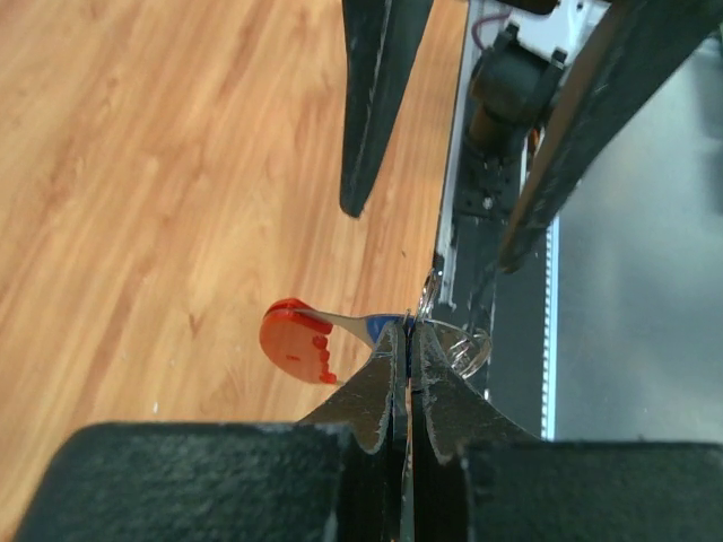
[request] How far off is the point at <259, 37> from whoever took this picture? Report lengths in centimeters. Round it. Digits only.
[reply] 59
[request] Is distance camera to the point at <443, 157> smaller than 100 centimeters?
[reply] yes
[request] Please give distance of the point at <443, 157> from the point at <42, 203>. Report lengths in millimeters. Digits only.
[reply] 397
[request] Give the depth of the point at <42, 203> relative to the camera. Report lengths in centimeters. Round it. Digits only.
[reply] 49
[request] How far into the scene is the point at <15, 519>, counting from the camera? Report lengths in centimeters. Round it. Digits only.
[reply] 38
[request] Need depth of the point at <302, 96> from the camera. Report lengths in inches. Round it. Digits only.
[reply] 22
